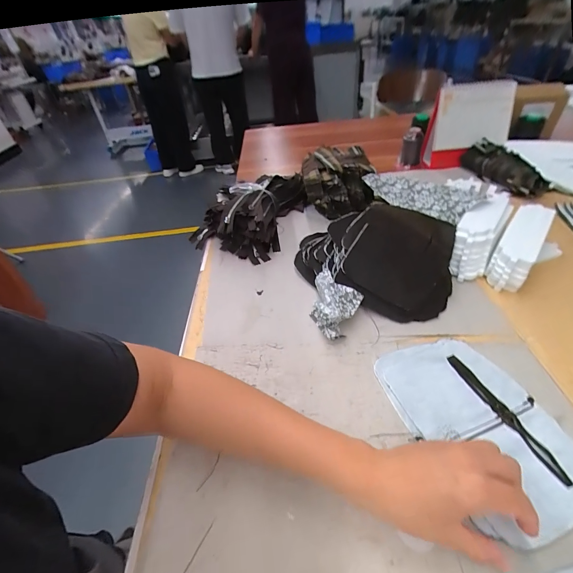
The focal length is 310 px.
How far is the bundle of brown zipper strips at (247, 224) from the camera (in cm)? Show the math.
Edges: (190, 241), (300, 175)
Physical size ≈ 28.2 cm
Apparent size = √((300 − 190)² + (241 − 175)²) = 128 px
Depth = focal length × physical size ÷ apparent size = 310 × 28.2 ÷ 128 = 68.3 cm
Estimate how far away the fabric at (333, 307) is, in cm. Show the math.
Edges: (314, 279), (356, 311)
Physical size ≈ 7.7 cm
Apparent size = √((356 − 314)² + (311 − 279)²) = 53 px
Depth = focal length × physical size ÷ apparent size = 310 × 7.7 ÷ 53 = 45.0 cm
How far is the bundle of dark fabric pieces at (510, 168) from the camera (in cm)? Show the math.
Edges: (467, 149), (543, 193)
Physical size ≈ 20.0 cm
Apparent size = √((543 − 467)² + (193 − 149)²) = 88 px
Depth = focal length × physical size ÷ apparent size = 310 × 20.0 ÷ 88 = 70.5 cm
